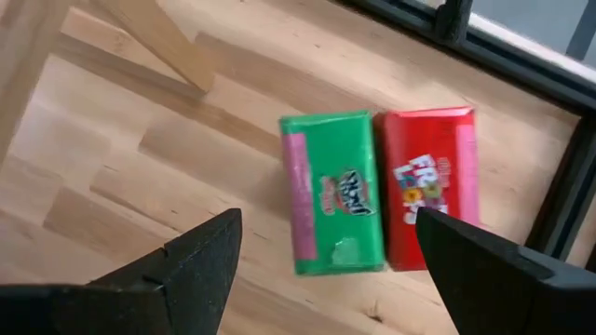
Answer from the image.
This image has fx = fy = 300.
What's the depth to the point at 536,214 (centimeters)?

It's 25.7 cm away.

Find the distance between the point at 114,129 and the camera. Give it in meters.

Approximately 0.251 m.

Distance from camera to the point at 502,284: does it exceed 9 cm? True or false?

false

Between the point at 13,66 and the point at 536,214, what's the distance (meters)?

Looks like 0.341 m.

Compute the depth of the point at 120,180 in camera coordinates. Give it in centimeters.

Looks like 25.0 cm.

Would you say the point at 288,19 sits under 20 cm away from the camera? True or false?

false

